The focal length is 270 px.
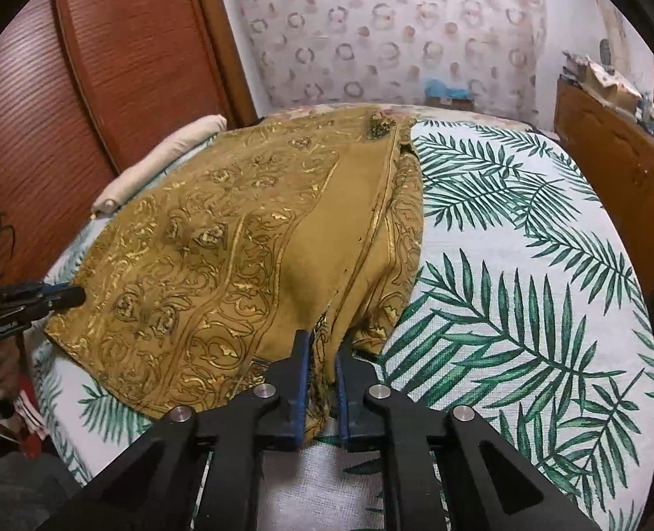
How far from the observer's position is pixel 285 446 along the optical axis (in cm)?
6.3

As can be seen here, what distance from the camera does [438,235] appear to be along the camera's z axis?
0.173 meters

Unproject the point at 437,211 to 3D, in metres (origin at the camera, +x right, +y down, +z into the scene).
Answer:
(0.082, -0.040, 0.188)

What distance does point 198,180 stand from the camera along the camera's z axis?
212mm

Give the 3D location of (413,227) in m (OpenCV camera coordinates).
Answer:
(0.049, -0.021, 0.148)

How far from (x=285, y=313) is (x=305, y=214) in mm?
58

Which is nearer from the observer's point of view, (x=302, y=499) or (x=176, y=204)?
(x=302, y=499)

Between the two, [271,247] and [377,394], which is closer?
[377,394]

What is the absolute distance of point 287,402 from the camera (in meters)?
0.074

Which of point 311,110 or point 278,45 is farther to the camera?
point 278,45

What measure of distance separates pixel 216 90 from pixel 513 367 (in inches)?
58.33

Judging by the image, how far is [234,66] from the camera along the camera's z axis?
5.395 feet

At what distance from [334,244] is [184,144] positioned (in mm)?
406

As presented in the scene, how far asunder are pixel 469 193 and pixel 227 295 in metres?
0.193

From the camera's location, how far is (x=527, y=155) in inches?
8.77

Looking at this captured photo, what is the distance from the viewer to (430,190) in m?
0.207

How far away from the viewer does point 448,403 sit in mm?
101
